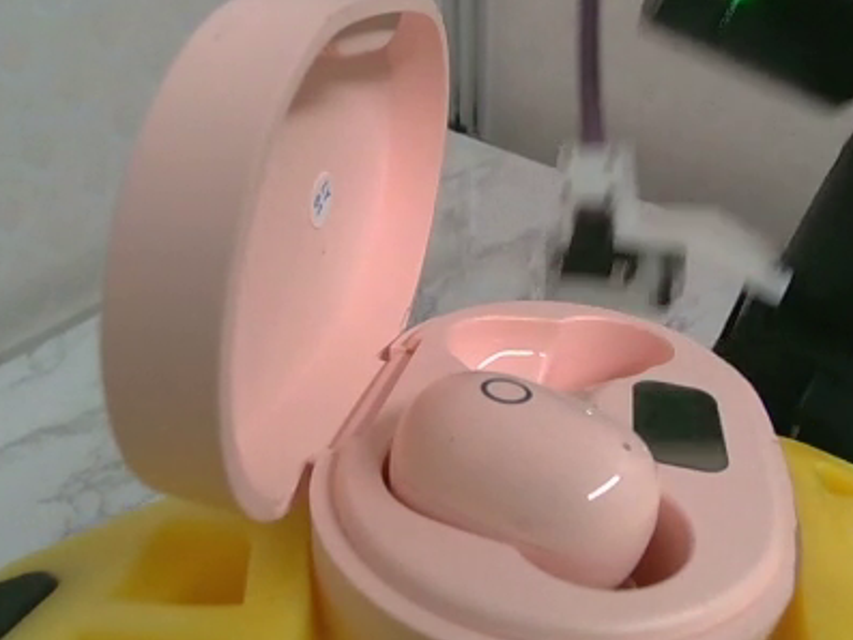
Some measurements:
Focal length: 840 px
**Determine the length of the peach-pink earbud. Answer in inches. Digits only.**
0.8

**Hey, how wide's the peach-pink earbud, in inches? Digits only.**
0.5

